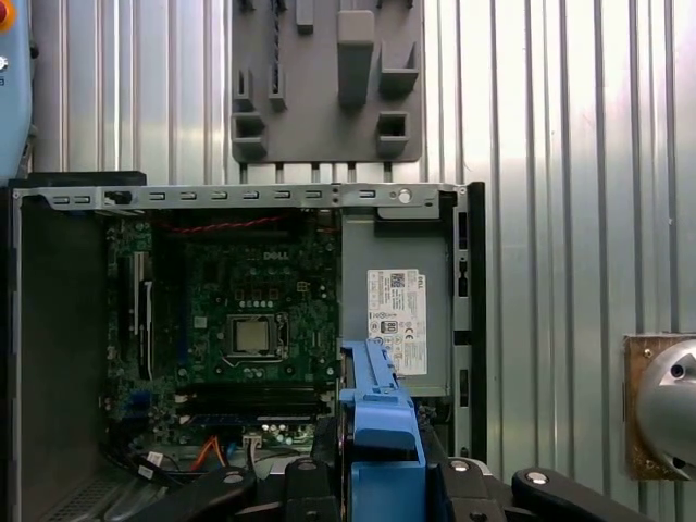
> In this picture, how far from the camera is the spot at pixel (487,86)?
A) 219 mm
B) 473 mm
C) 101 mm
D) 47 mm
B) 473 mm
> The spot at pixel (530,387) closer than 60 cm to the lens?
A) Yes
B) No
A) Yes
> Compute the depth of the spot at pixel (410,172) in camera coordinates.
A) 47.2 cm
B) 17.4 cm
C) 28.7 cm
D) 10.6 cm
A) 47.2 cm
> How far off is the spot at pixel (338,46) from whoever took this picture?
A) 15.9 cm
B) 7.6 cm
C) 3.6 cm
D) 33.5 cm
D) 33.5 cm
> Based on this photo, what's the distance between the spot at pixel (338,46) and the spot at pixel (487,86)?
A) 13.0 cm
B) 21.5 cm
B) 21.5 cm
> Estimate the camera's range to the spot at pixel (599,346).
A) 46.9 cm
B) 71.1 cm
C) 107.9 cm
A) 46.9 cm
